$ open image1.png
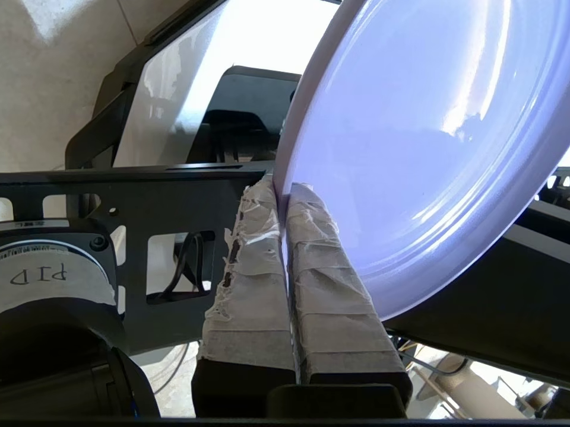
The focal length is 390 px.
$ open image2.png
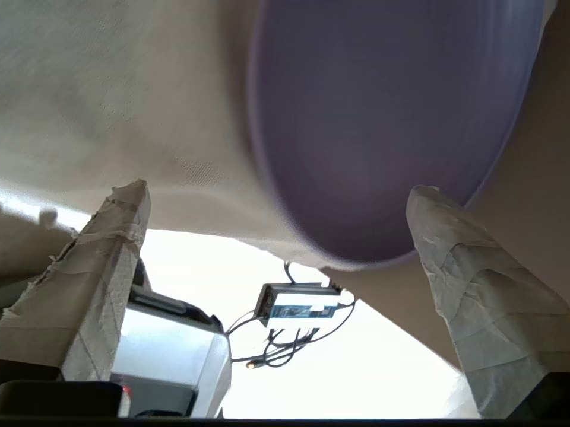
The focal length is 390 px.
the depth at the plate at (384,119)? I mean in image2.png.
Approximately 20.9 centimetres
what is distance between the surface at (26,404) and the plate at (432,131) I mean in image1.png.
Approximately 22.1 centimetres
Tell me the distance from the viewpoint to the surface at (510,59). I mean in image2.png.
Approximately 24.0 centimetres
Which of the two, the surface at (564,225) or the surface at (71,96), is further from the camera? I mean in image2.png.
The surface at (564,225)
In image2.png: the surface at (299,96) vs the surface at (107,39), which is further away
The surface at (299,96)
